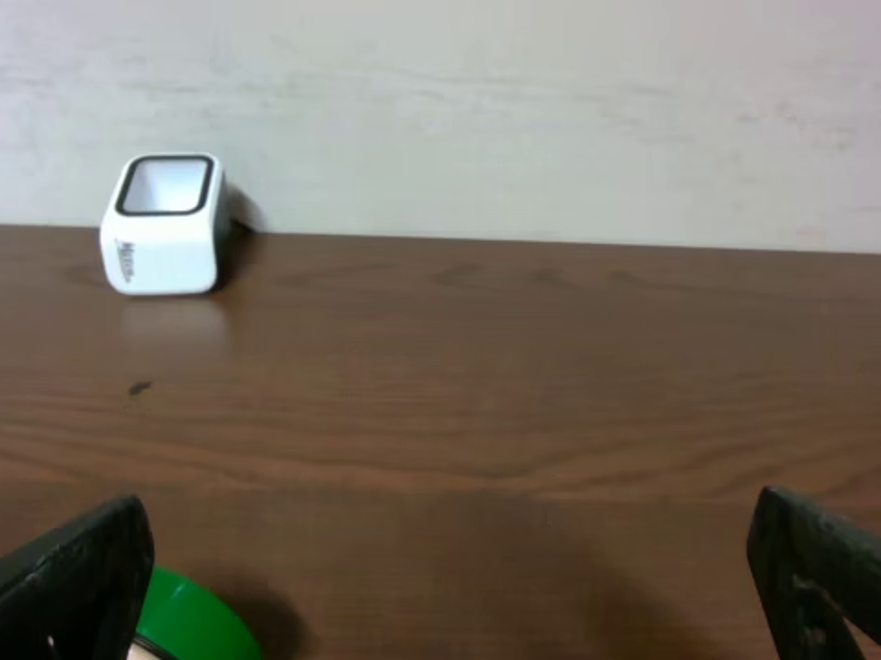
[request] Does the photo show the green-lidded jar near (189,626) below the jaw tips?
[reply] yes
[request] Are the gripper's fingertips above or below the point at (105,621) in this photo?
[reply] above
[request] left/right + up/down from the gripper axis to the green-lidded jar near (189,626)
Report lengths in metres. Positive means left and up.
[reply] +0.080, -0.095
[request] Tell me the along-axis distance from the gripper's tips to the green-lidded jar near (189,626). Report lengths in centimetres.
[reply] 6.1
